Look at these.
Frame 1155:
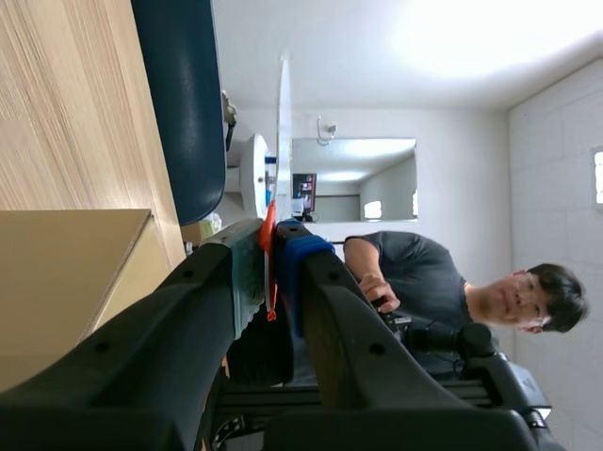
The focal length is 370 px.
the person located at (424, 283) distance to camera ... 1.11 m
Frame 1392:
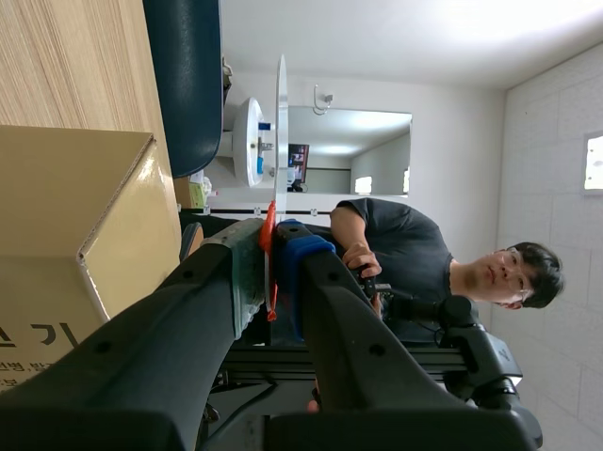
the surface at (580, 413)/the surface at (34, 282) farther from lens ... the surface at (580, 413)
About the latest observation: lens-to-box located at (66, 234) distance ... 0.14 m
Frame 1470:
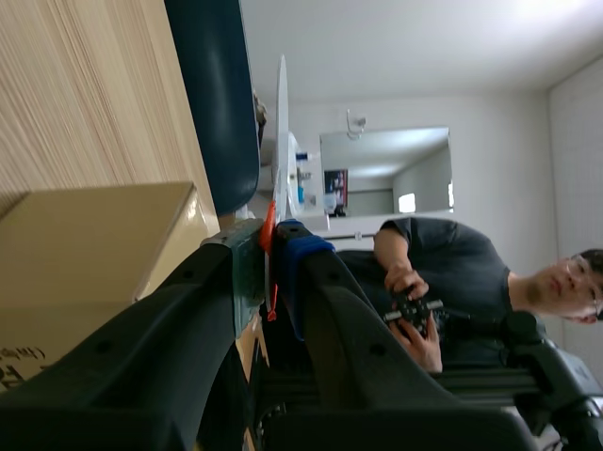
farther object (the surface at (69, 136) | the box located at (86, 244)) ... the surface at (69, 136)
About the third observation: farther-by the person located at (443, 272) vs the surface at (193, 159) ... 0.55 m
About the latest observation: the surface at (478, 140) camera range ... 2.45 m
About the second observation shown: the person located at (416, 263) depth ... 1.12 m
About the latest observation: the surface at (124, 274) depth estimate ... 0.16 m
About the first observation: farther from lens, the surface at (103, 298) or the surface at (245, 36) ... the surface at (245, 36)
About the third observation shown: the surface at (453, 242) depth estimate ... 1.12 m
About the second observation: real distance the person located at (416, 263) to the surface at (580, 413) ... 1.58 m
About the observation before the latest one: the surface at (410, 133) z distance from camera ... 2.52 m
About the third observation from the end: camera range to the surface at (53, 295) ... 0.16 m
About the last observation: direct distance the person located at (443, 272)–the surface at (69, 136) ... 1.01 m
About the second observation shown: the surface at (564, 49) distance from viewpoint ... 1.94 m
